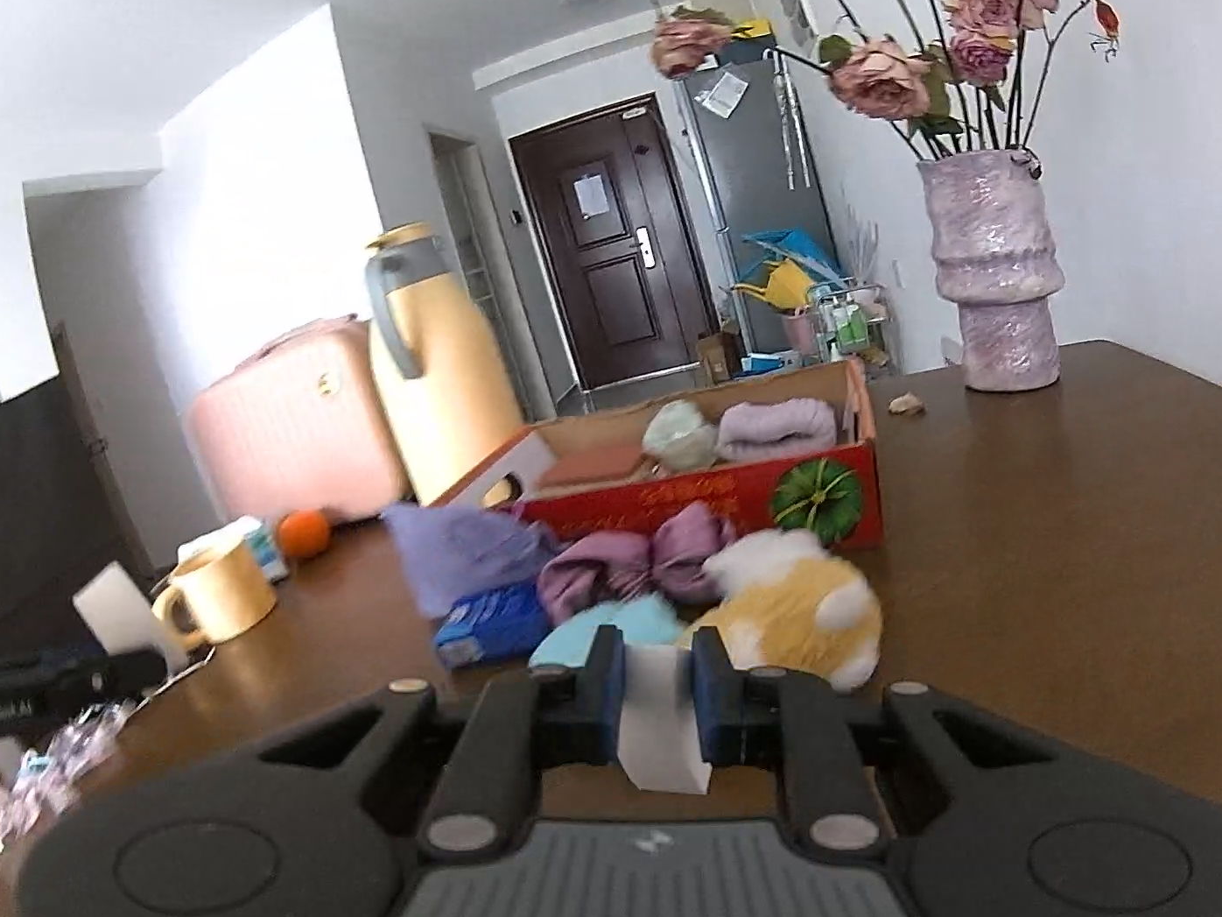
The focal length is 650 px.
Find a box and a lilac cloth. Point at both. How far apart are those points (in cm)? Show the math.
Box: at (749, 493), depth ~ 39.9 cm
Lilac cloth: at (797, 426), depth ~ 54.7 cm
Offset across the image ~ 8.4 cm
Depth offset = 54.7 - 39.9 = 14.8 cm
Straight-line distance = sqrt(offset across the image**2 + depth offset**2) = sqrt(8.4**2 + 14.8**2) = 17.0 cm
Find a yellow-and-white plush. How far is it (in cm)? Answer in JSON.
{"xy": [797, 608], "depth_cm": 26.7}
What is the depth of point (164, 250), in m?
2.77
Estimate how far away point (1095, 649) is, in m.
0.25
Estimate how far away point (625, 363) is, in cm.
506.4
